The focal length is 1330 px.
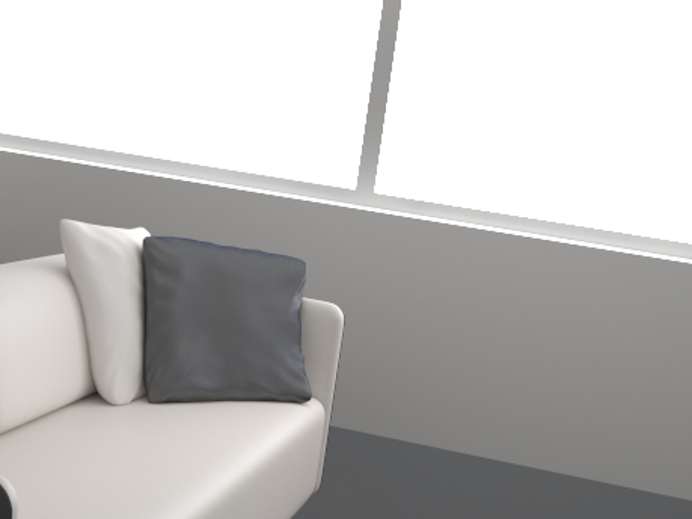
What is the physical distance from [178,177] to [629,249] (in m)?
1.86

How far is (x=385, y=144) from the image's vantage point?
545cm

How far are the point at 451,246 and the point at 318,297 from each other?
1.89 feet

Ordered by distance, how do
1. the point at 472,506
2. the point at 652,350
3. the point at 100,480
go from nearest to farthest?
the point at 100,480, the point at 472,506, the point at 652,350

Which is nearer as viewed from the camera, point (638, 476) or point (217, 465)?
point (217, 465)

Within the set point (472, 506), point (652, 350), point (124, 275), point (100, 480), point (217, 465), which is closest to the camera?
point (100, 480)

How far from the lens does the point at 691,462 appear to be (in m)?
4.96

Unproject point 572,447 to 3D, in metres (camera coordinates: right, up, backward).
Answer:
(0.86, -0.71, -5.07)

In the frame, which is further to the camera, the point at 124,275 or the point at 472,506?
the point at 472,506

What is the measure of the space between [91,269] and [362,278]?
5.76ft

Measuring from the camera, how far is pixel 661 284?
16.2 ft

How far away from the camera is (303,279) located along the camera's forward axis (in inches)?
159

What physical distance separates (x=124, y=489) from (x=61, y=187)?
290 cm

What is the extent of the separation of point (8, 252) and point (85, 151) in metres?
0.54

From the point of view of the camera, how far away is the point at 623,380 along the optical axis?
5.01m

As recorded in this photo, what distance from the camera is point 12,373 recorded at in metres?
3.21

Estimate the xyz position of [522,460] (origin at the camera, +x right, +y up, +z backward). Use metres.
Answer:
(0.68, -0.77, -5.13)

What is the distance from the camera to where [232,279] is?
391cm

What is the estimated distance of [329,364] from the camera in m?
4.04

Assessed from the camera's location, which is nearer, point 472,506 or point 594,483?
point 472,506

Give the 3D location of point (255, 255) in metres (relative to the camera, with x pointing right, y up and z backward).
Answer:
(-0.27, 0.01, -4.00)

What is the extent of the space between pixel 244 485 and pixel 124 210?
249 centimetres

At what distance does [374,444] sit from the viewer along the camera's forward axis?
16.8 ft
